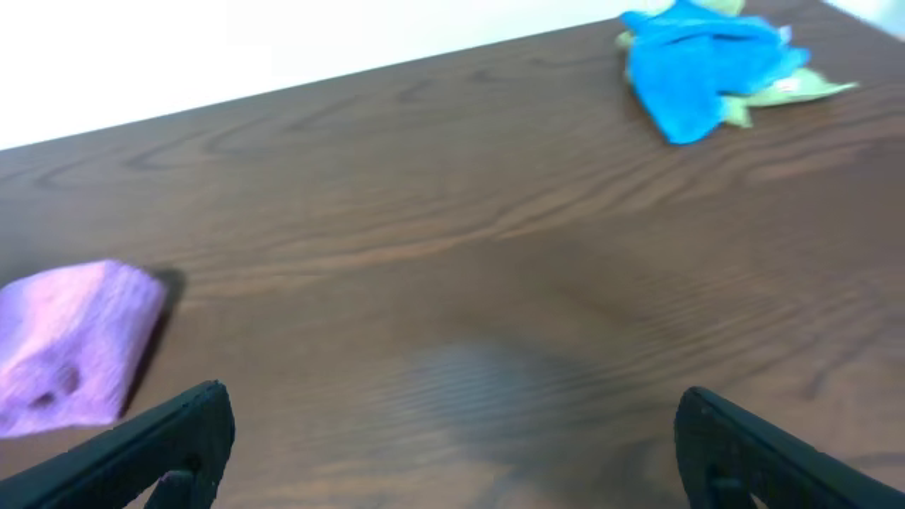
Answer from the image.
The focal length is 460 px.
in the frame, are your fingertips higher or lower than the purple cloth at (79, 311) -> lower
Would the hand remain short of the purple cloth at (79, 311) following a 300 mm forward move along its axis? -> no
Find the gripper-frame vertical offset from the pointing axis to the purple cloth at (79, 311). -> 107 mm down
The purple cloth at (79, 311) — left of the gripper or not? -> yes
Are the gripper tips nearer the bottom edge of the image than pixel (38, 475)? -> no
